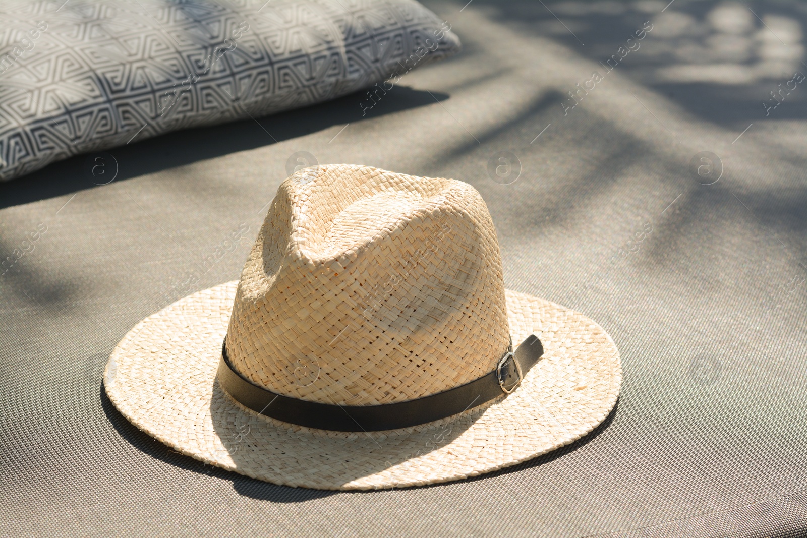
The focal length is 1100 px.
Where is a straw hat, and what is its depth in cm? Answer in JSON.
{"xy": [366, 346], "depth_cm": 67.2}
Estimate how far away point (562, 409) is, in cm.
73.0
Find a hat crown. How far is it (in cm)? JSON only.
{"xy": [369, 288], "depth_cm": 67.0}
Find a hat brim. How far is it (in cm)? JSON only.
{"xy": [358, 459], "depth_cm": 68.2}
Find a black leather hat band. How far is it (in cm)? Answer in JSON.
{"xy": [385, 412], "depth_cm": 68.9}
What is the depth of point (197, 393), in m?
0.726
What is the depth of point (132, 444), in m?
0.729
